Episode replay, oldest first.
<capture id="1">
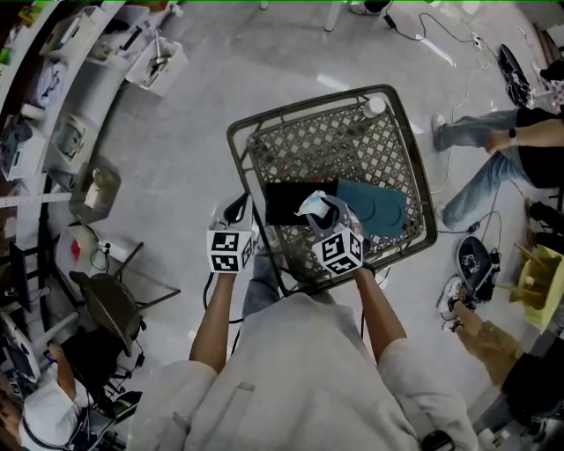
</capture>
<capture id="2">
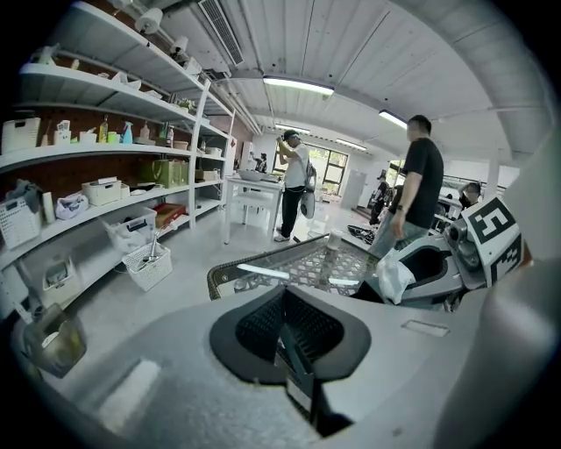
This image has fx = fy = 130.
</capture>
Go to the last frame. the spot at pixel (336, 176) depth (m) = 4.98
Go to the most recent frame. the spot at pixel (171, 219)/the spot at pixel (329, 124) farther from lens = spot at pixel (329, 124)
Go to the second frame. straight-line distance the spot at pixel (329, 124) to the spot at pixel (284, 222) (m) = 3.79
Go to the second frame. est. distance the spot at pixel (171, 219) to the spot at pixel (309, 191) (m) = 1.81
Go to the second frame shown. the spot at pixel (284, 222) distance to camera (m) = 1.82
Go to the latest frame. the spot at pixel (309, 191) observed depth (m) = 1.76
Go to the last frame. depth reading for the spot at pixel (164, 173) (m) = 1.08
